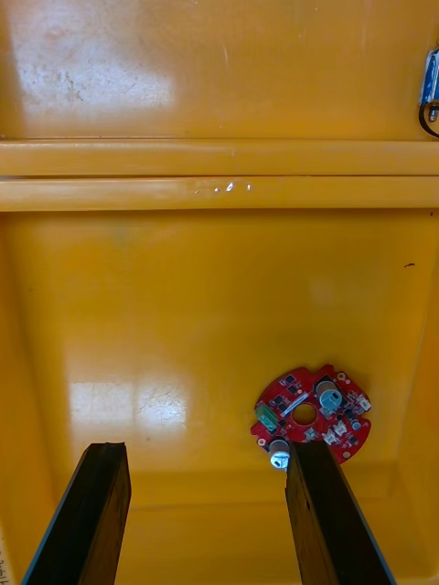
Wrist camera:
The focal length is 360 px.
Measured from the camera, the spot at pixel (237, 313) is 0.262 m away.
In this image, the spot at pixel (50, 513) is behind the spot at pixel (112, 248) by roughly 0.064 m.
Along the camera's viewing axis, the spot at pixel (79, 455) is 0.299 m out.
Judging by eye, the spot at pixel (275, 308) is 0.262 m from the camera.
Relative to the camera, the spot at pixel (225, 183) sits at a depth of 0.172 m.
The spot at pixel (385, 232) lies at roughly 0.247 m from the camera.
A string stretched from the spot at pixel (112, 248) to the spot at pixel (237, 313) would measure 0.099 m.
